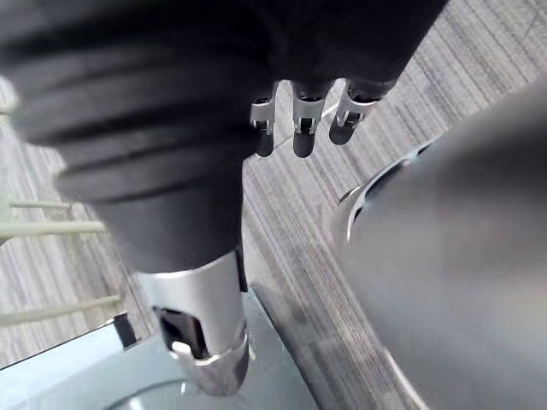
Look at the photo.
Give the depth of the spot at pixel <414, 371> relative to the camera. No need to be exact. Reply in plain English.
11 cm or so.
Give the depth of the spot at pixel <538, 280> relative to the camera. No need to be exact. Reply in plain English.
7 cm or so.
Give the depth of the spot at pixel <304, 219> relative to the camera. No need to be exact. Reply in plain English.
58 cm or so.
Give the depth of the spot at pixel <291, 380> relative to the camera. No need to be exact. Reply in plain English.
55 cm or so.
